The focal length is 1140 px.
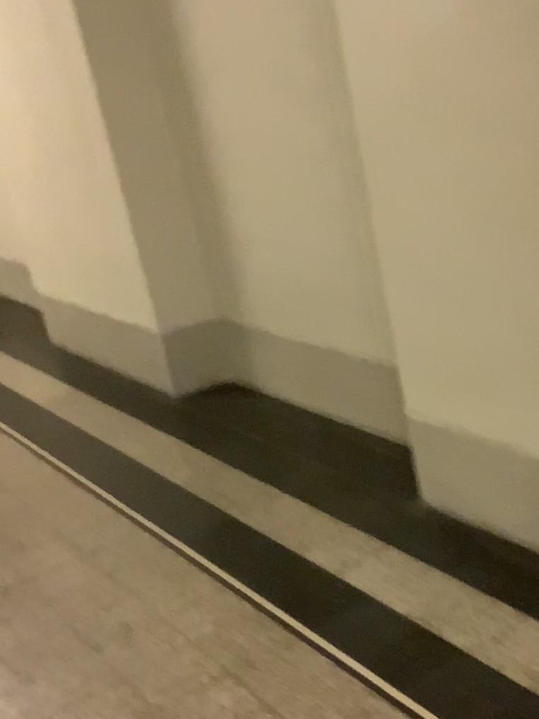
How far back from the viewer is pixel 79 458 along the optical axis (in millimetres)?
4467

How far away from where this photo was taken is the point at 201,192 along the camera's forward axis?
15.6ft

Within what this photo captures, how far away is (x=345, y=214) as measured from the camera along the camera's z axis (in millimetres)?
3737

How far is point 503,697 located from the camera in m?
2.43

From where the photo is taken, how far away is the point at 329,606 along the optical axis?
117 inches

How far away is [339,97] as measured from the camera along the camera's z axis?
355cm

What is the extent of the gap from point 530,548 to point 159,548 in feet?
3.87

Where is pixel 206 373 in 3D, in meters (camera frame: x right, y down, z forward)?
(-0.27, 0.06, 4.99)

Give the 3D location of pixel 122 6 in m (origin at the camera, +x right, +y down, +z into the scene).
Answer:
(-0.58, -1.40, 4.61)

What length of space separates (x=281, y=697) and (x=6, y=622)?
1025 millimetres

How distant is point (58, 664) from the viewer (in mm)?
2982

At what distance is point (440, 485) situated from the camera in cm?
331

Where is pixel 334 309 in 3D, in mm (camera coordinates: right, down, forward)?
(229, -175, 3993)

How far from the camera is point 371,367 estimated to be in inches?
153
